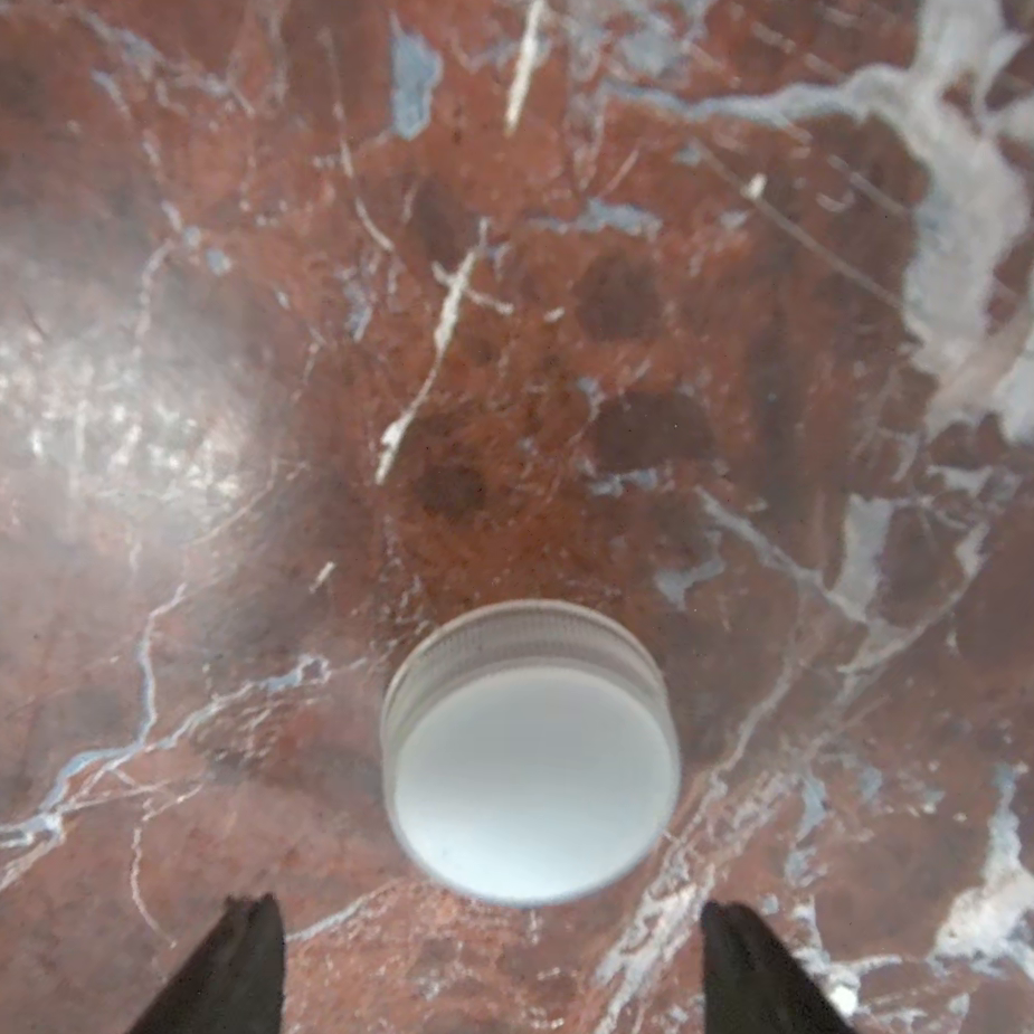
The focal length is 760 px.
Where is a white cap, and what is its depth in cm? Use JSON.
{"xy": [528, 728], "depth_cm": 9.7}
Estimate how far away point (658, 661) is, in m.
0.106
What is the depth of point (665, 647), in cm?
10.5
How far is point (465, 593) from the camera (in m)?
0.100
